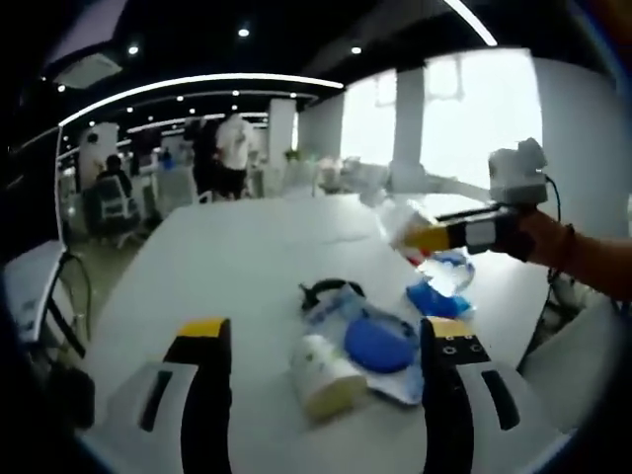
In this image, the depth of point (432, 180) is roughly 2429mm.
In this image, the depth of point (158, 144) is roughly 2319mm.
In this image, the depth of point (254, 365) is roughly 222mm.
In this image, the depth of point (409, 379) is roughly 200mm.
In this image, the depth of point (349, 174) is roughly 3025mm.
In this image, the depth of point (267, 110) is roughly 5063mm.
